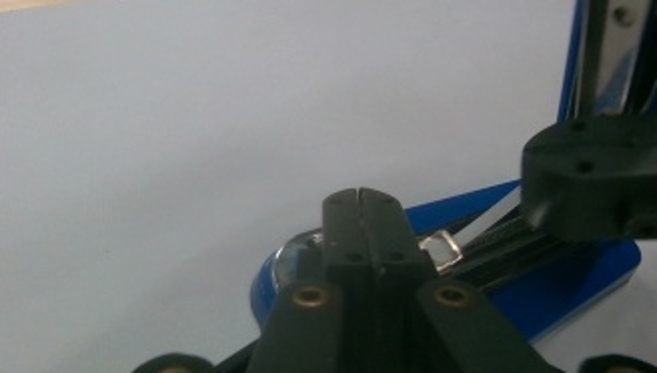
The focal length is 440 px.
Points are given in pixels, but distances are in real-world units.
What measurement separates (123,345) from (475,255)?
0.095m

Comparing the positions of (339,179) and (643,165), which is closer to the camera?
(643,165)

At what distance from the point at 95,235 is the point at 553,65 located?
277 millimetres

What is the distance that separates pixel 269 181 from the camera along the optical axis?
0.538 feet

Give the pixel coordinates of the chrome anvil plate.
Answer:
(439, 251)

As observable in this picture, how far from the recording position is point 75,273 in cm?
12.4

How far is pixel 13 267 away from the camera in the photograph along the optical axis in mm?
121

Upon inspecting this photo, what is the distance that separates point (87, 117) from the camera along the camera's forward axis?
17.0 centimetres

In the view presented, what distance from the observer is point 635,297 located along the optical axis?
157 millimetres

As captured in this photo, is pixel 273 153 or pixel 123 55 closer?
pixel 273 153

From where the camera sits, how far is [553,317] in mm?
126

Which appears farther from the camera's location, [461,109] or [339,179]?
[461,109]

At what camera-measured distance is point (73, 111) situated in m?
0.171

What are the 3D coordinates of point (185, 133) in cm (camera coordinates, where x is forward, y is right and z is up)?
(17.4, -5.8, 2.1)

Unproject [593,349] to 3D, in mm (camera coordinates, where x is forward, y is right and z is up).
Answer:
(138, 84, -52)

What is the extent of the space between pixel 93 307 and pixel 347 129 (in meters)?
0.122

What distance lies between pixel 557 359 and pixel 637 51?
8.8 centimetres

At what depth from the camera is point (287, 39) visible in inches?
9.54
